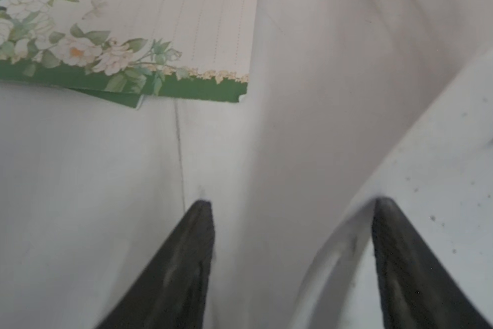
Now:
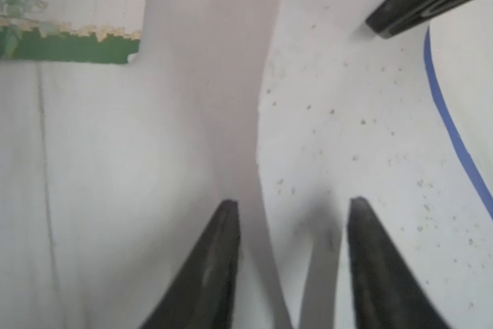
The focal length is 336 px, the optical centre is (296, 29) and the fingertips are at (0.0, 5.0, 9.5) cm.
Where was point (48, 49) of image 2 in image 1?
[182, 89]
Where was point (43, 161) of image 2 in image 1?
[180, 178]
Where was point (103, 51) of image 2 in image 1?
[221, 91]
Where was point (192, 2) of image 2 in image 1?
[288, 48]
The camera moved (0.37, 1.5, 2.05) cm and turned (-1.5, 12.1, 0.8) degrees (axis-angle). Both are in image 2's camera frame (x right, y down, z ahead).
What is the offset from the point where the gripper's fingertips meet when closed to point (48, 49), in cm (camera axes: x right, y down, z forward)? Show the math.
Match in image 1: (182, 89)
Lens distortion: small
Corrected for the turn = (182, 89) rotated by (1.5, -12.1, -0.8) degrees = (97, 88)
Disparity in x = 97 - 48 = 49 px
Pixels from centre = 97 - 296 = -199 px
Depth = (focal length * move right - pixels from centre * move ahead) / disparity = (336 * 0.37 - (-199) * 2.05) / 49 = (124.32 - (-407.95)) / 49 = 532.27 / 49 = 10.9 cm
Right of the camera = (x - centre x) * depth / focal length = (48 - 296) * 10.9 / 336 = -8.0 cm
Down from the camera = (y - centre y) * depth / focal length = (49 - 29) * 10.9 / 336 = 0.6 cm
From the fingertips = (right, down, depth) - fingertips = (-8.0, 0.6, 10.9) - (0.0, 5.0, 9.5) = (-8.0, -4.4, 1.4) cm
Between the fingers? no
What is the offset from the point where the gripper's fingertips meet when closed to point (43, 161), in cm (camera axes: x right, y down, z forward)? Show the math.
Match in image 1: (180, 178)
Lens distortion: small
Corrected for the turn = (180, 178) rotated by (1.5, -12.1, -0.8) degrees = (97, 184)
Disparity in x = 97 - 43 = 54 px
Pixels from centre = 97 - 296 = -199 px
Depth = (focal length * move right - pixels from centre * move ahead) / disparity = (336 * 0.37 - (-199) * 2.05) / 54 = (124.32 - (-407.95)) / 54 = 532.27 / 54 = 9.9 cm
Right of the camera ~ -7.5 cm
Down from the camera ~ 3.6 cm
From the fingertips = (right, down, depth) - fingertips = (-7.5, 3.6, 9.9) - (0.0, 5.0, 9.5) = (-7.5, -1.4, 0.4) cm
Between the fingers? no
